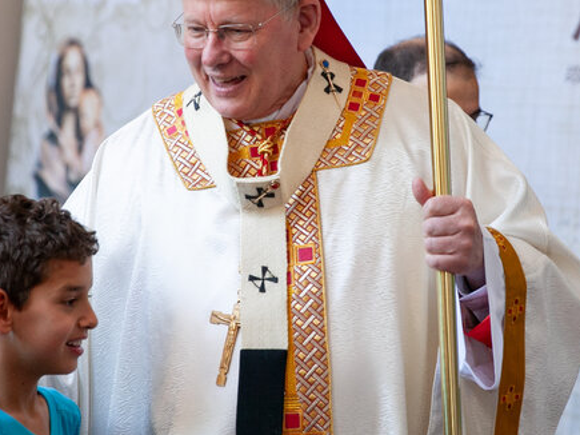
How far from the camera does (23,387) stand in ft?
7.03

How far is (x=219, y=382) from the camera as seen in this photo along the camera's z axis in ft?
7.77

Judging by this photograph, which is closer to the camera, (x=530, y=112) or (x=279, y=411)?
(x=279, y=411)

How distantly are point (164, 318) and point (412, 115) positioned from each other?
2.07 ft

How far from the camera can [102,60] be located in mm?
4801

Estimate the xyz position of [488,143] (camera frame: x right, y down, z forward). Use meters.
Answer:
(0.40, -0.15, 2.57)

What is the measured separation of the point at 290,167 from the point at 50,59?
2633 millimetres

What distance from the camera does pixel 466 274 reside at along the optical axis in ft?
7.52

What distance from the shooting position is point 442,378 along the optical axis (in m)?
2.21

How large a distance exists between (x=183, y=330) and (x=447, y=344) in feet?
1.75

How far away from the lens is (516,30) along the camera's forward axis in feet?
11.7

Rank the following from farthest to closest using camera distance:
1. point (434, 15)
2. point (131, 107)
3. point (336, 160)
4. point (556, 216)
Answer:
point (131, 107) > point (556, 216) > point (336, 160) > point (434, 15)

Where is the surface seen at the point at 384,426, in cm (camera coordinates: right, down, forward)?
(17, 38, 238)

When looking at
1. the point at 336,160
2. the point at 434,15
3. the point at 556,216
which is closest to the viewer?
the point at 434,15

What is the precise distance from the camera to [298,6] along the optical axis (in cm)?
247

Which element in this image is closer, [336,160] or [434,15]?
[434,15]

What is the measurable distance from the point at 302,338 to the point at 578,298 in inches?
20.6

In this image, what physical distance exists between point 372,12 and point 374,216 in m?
1.61

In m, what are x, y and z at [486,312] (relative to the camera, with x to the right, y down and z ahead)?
(0.36, 0.18, 2.40)

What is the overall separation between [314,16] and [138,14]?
234 cm

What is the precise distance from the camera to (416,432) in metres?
2.43

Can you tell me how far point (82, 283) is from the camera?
85.0 inches

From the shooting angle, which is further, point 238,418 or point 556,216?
point 556,216
